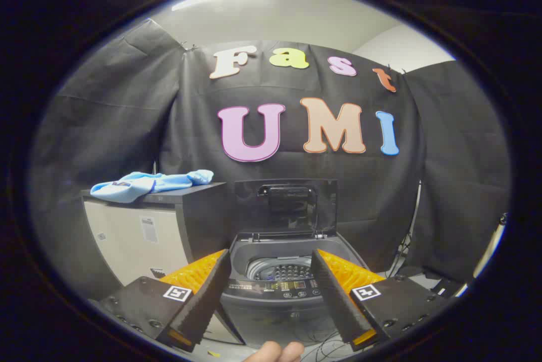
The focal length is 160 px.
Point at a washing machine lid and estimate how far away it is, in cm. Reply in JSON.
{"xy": [285, 206], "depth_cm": 52.6}
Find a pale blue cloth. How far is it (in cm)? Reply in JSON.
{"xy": [138, 184], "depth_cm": 21.7}
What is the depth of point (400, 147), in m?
0.727
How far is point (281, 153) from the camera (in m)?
0.724
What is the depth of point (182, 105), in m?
0.655
